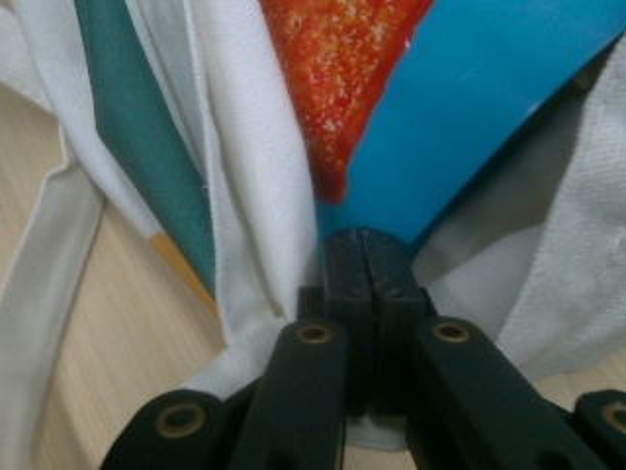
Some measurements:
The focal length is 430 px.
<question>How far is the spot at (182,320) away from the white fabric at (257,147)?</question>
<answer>9.9 centimetres</answer>
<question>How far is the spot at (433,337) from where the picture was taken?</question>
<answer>6.9 centimetres</answer>
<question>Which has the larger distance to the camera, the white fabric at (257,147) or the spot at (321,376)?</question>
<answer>the white fabric at (257,147)</answer>
